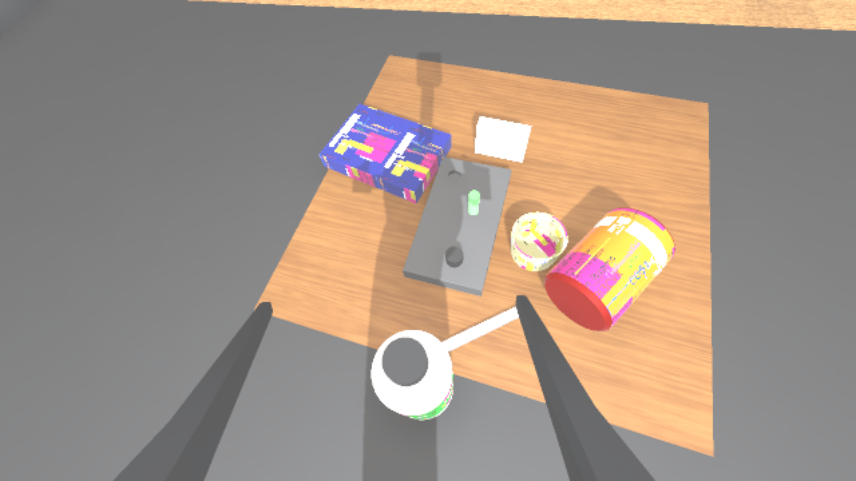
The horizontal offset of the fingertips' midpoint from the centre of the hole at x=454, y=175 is 23.9 cm.
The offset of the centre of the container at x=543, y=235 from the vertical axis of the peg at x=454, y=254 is 9.2 cm.
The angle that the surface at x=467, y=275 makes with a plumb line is 90°.
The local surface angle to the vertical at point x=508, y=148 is 0°.
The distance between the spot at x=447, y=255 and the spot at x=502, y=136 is 17.1 cm.
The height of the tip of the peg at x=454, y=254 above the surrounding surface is 1.4 cm.
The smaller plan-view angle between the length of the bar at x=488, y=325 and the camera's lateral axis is 24°.
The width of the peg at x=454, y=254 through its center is 1.9 cm.
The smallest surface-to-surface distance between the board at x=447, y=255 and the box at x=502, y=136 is 2.9 cm.
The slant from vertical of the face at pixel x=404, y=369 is 90°.
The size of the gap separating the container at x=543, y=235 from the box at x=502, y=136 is 9.8 cm.
